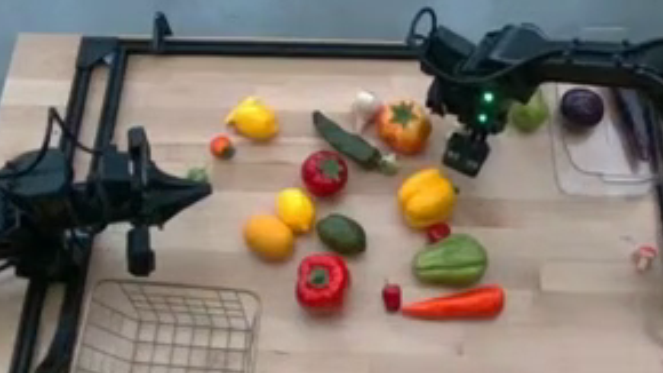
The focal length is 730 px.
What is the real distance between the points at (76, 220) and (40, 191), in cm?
9.1
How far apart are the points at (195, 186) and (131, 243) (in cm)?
11.0
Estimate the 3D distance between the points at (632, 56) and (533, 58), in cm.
11.5
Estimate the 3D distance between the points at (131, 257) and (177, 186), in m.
0.11
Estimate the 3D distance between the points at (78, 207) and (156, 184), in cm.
9.3
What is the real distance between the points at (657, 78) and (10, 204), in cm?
72.7
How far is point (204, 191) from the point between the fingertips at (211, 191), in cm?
1.0
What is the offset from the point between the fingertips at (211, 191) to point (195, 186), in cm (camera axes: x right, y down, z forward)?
-1.8, -0.6, -0.8
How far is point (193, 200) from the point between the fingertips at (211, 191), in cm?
2.6
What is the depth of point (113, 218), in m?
0.88
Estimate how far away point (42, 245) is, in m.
0.92
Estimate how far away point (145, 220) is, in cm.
88.3
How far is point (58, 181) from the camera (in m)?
0.80
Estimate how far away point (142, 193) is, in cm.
90.7
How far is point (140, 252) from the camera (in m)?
0.84
